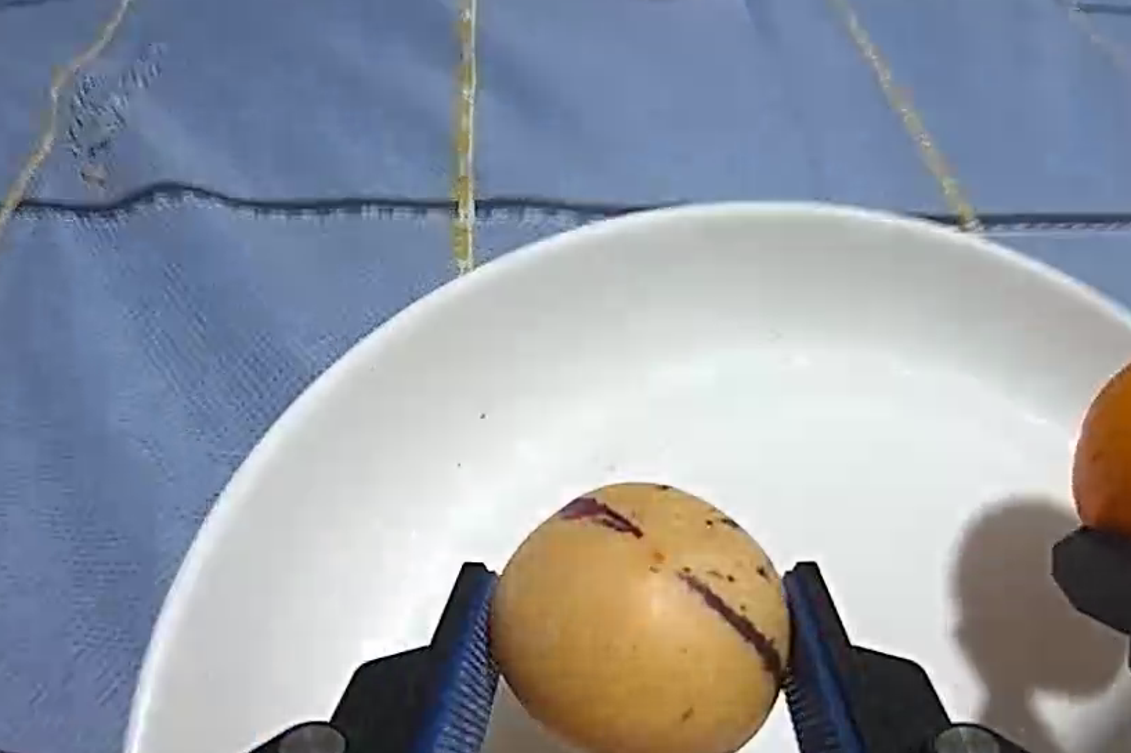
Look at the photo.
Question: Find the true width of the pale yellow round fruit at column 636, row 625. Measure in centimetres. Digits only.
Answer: 4

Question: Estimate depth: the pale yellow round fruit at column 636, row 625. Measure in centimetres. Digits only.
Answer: 10

